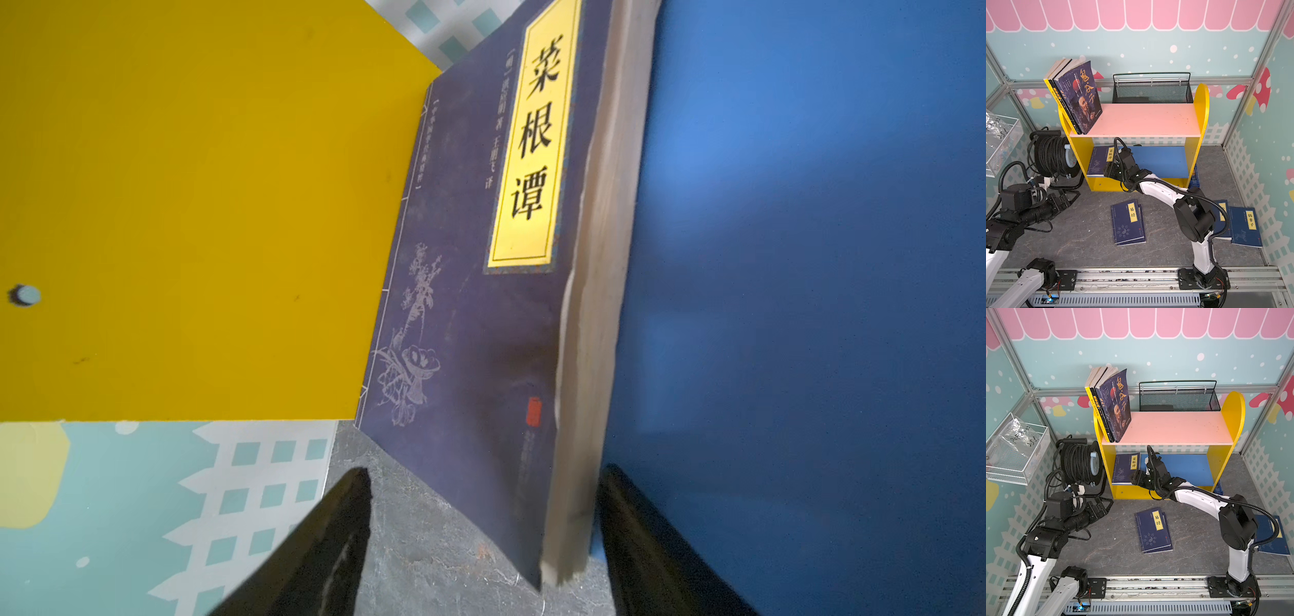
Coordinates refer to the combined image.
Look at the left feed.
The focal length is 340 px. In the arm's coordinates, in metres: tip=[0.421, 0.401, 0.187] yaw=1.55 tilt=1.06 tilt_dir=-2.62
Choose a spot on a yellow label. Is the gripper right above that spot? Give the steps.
Yellow label: pixel (526, 238)
Going straight down, the gripper lands at: (510, 491)
Error right in the image ~ 0.012 m
Error up in the image ~ 0.074 m
Image right, in the arm's axes = (cos(yaw), sin(yaw)) = (cos(1.55), sin(1.55)) = (0.021, 1.000)
Image up, in the arm's axes = (-sin(yaw), cos(yaw)) = (-1.000, 0.021)
Move = error right * image right + error up * image up = 0.012 * (0.021, 1.000) + 0.074 * (-1.000, 0.021) = (-0.074, 0.014) m
Goal = tip + move = (0.421, 0.401) + (-0.074, 0.014) = (0.347, 0.415) m
Length of the move = sqrt((-0.074)**2 + 0.014**2) = 0.075 m
Lined up (within 0.02 m)? 0.075 >= 0.02, so no
